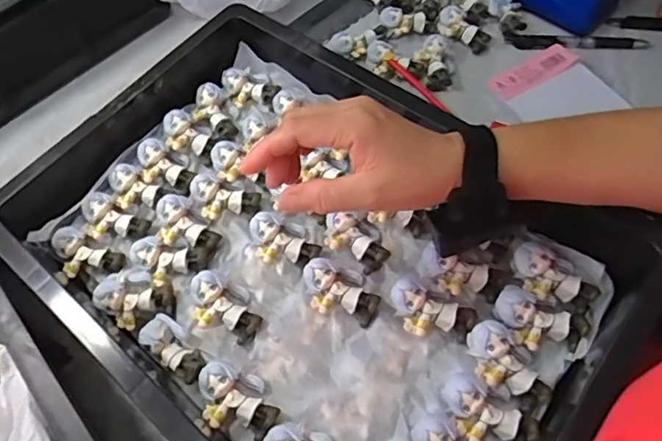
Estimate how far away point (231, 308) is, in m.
0.410
